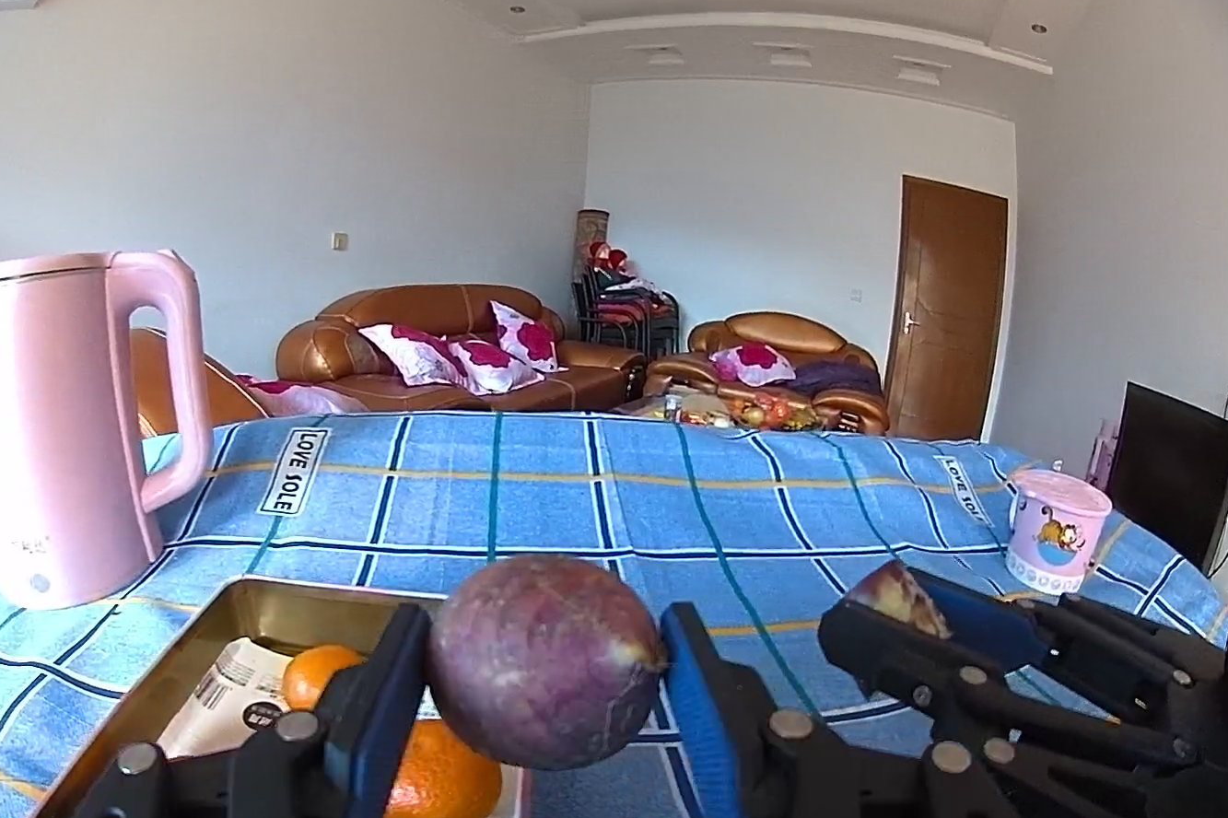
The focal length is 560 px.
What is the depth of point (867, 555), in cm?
37.5
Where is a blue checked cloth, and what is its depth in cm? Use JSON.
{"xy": [650, 508], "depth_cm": 40.5}
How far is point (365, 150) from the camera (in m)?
2.454
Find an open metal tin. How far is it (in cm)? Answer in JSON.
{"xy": [126, 728], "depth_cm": 14.8}
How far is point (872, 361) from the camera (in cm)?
335.9
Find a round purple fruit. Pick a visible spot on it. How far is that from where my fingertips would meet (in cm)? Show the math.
Where the fingertips would meet: at (543, 620), depth ~ 13.1 cm
Round purple fruit: at (550, 652), depth ~ 9.5 cm
Ahead = object depth - fingertip depth = 9.5 - 13.1 = -3.6 cm
Right of the fingertips ~ 0.1 cm
Down from the fingertips ~ -0.4 cm
Total distance = sqrt(ahead**2 + right**2 + down**2) = sqrt((-3.6)**2 + 0.1**2 + (-0.4)**2) = 3.6 cm
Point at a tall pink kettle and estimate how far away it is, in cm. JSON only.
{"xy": [73, 433], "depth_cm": 24.7}
